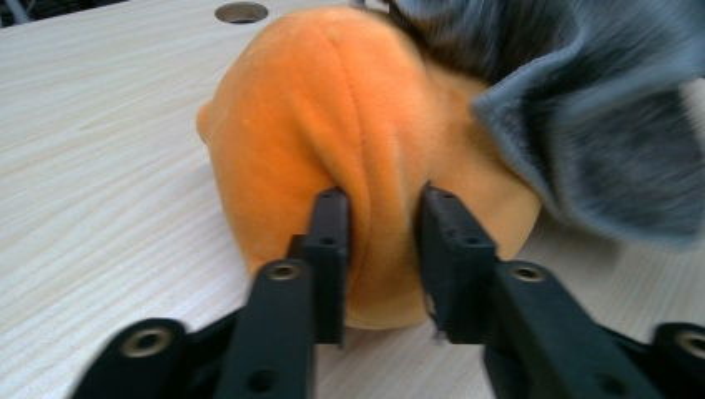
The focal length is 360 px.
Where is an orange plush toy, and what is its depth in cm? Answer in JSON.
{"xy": [336, 110], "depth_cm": 9.4}
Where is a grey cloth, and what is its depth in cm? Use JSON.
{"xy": [586, 62], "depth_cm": 11.2}
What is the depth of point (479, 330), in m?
0.076
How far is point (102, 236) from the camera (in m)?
0.172
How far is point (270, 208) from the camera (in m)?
0.102
